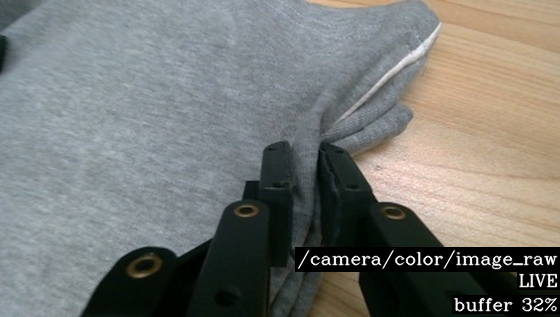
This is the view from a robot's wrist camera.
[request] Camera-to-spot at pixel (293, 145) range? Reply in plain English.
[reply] Around 10.2 cm.
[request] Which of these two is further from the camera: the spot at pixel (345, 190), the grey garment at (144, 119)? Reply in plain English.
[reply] The grey garment at (144, 119) is the more distant one.
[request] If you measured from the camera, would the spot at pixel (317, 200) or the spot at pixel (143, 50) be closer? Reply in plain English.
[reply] The spot at pixel (317, 200) is closer to the camera.
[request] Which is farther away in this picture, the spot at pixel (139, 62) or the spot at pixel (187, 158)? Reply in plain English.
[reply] The farther one is the spot at pixel (139, 62).
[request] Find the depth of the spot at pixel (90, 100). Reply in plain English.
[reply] I'd estimate 11.7 cm.
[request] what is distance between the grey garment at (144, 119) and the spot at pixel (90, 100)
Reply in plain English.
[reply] Around 2.7 cm, point to point.
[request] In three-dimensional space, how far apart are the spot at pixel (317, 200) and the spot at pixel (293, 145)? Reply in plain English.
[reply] It's about 2.1 cm.
